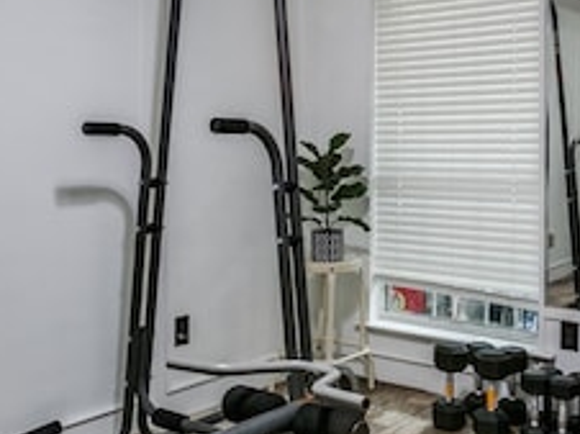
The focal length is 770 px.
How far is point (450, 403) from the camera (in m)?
3.331
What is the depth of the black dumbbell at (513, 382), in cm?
326.9
